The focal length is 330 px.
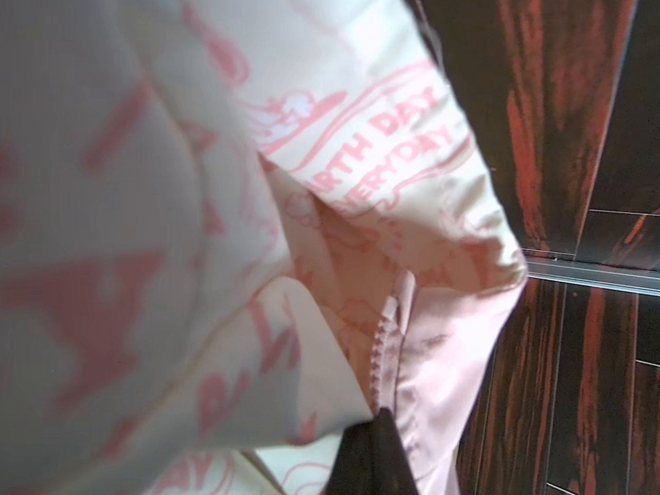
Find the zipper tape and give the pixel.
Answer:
(386, 348)

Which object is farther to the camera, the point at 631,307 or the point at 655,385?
the point at 631,307

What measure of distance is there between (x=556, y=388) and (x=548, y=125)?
1.686 ft

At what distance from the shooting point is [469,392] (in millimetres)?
130

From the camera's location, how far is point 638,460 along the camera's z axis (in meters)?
0.472

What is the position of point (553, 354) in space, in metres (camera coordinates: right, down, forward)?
(0.425, 0.189, 0.575)

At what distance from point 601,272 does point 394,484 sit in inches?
26.85

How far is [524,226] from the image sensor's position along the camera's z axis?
0.473 meters

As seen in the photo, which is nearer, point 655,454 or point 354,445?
point 354,445

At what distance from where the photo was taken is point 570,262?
569mm

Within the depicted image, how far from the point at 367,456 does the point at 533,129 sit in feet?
0.954

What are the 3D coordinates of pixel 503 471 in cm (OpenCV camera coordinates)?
(32.2, 38.7, 57.3)

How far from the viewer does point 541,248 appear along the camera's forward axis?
54.9cm

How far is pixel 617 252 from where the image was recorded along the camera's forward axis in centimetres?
45.8

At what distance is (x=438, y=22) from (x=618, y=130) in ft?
0.540

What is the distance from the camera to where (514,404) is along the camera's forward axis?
0.590m

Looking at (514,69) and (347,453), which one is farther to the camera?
(514,69)

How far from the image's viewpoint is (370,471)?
0.221ft
